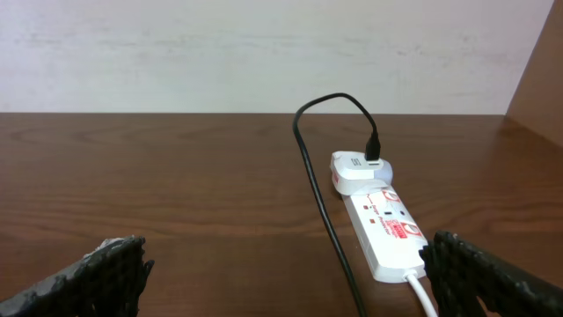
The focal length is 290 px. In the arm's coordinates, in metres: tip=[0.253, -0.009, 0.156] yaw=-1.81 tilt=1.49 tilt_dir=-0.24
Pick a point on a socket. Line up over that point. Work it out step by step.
Socket: pixel (387, 224)
Going straight down, the gripper lands: below the image
Error right in the image ≈ 0.117 m
Error up in the image ≈ 0.169 m
Image right, in the arm's axes = (cos(yaw), sin(yaw)) = (cos(-1.81), sin(-1.81)) = (-0.237, -0.972)
Image up, in the arm's axes = (-sin(yaw), cos(yaw)) = (0.972, -0.237)
Move = error right * image right + error up * image up = 0.117 * (-0.237, -0.972) + 0.169 * (0.972, -0.237) = (0.137, -0.154) m
Target = tip + move = (0.253, -0.009) + (0.137, -0.154) = (0.390, -0.163) m
Distance to move = sqrt(0.137^2 + (-0.154)^2) = 0.206 m
Lined up to begin with (within 0.02 m)? 0.206 >= 0.02, so no
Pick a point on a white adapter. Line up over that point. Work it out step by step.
White adapter: pixel (360, 170)
Going straight down, the gripper lands: below the image
Error right in the image ≈ 0.096 m
Error up in the image ≈ 0.224 m
Image right, in the arm's axes = (cos(yaw), sin(yaw)) = (cos(-1.81), sin(-1.81)) = (-0.237, -0.972)
Image up, in the arm's axes = (-sin(yaw), cos(yaw)) = (0.972, -0.237)
Move = error right * image right + error up * image up = 0.096 * (-0.237, -0.972) + 0.224 * (0.972, -0.237) = (0.195, -0.146) m
Target = tip + move = (0.253, -0.009) + (0.195, -0.146) = (0.448, -0.155) m
Distance to move = sqrt(0.195^2 + (-0.146)^2) = 0.244 m
Lined up to begin with (within 0.02 m)? 0.244 >= 0.02, so no
